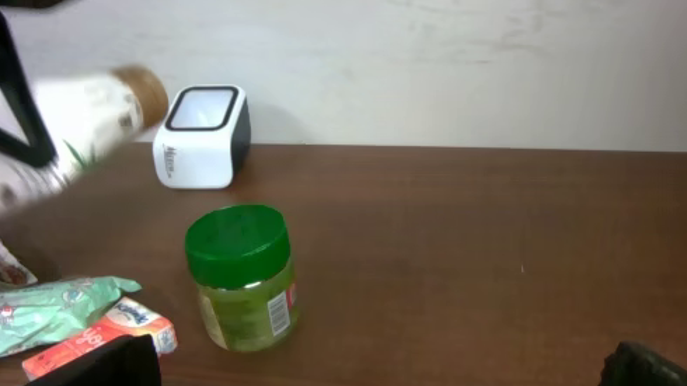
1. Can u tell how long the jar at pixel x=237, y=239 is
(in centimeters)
10 centimeters
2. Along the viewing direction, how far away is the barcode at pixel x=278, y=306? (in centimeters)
30 centimeters
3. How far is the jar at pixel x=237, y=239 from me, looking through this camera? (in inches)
11 inches
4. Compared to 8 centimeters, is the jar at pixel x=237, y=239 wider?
nope
